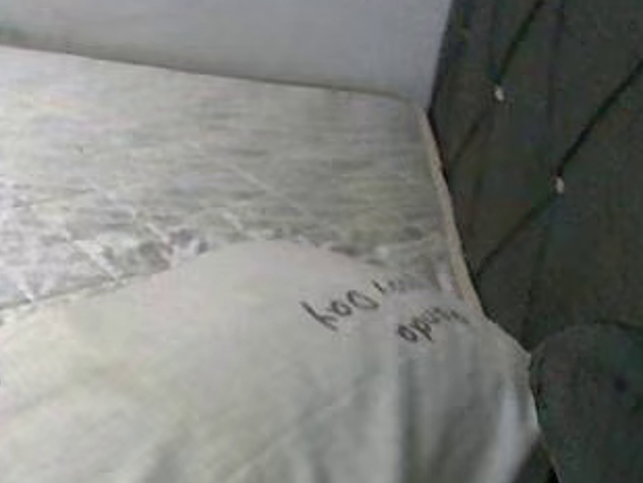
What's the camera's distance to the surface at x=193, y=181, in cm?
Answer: 104.0 cm
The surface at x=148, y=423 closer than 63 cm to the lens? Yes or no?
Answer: yes
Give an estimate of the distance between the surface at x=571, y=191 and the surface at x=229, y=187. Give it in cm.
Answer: 46.7 cm
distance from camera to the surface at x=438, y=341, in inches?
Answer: 21.7 in
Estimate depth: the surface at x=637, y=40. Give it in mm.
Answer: 615 mm
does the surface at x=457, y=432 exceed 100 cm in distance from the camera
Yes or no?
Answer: no
